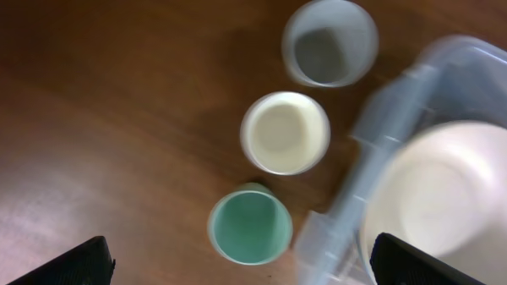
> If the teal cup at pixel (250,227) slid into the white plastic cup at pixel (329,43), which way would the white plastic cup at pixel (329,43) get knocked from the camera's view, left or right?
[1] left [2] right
2
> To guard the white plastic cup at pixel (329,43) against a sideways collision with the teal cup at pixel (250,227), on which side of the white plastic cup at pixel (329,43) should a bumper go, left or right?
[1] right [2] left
2
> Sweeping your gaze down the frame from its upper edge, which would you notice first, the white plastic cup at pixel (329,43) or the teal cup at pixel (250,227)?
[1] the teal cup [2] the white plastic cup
2
